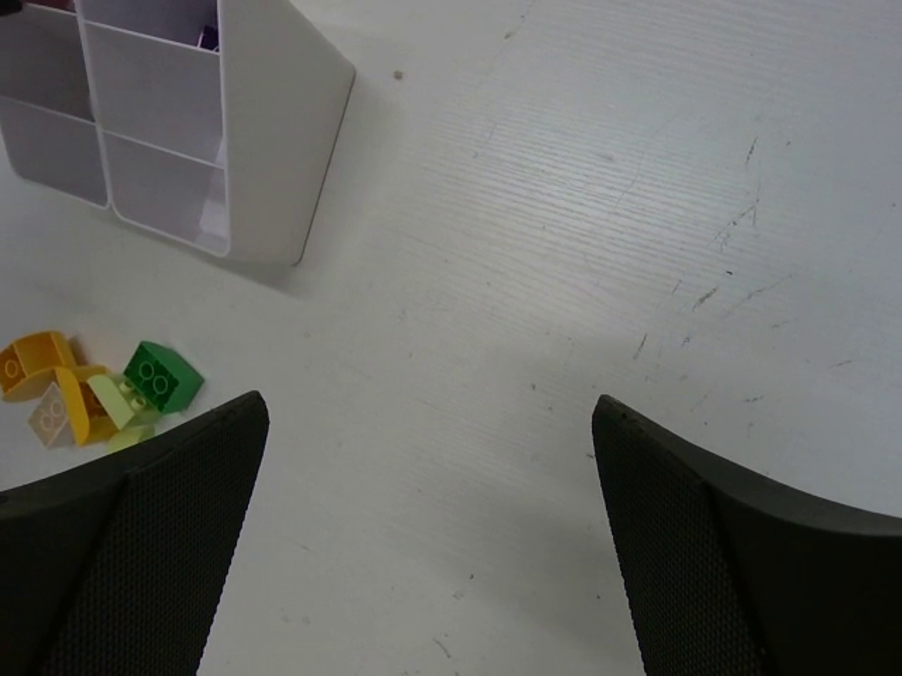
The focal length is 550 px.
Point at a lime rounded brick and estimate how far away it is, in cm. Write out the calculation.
Location: (127, 407)
Opposite edges: (96, 376), (143, 425)
Size in pixels = sqrt((143 - 96)**2 + (425 - 376)**2) = 68 px
Physical size ~ 4.9 cm
Depth = focal length * physical size / size in pixels = 550 * 4.9 / 68 = 39.6 cm
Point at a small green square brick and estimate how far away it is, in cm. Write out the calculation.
Location: (167, 380)
Opposite edges: (137, 351), (190, 404)
Size in pixels = sqrt((190 - 137)**2 + (404 - 351)**2) = 75 px
Physical size ~ 5.4 cm
Depth = focal length * physical size / size in pixels = 550 * 5.4 / 75 = 39.6 cm
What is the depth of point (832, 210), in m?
0.28
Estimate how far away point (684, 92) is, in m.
0.30
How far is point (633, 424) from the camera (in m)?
0.12
